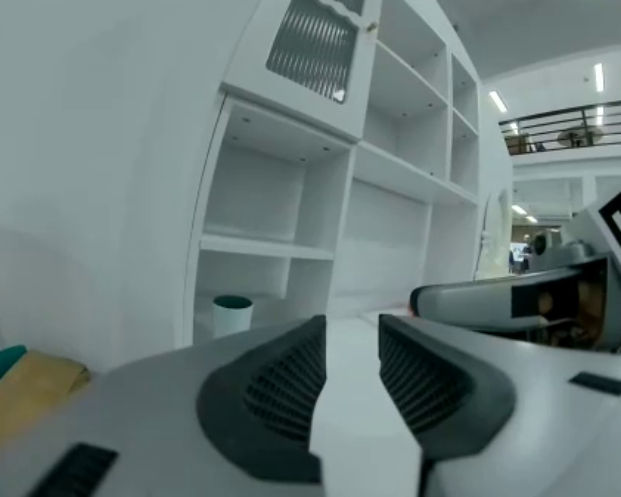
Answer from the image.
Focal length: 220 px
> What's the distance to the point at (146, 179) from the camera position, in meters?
0.301 m
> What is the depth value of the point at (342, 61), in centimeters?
37.4 cm
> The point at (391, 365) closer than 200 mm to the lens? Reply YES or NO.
YES
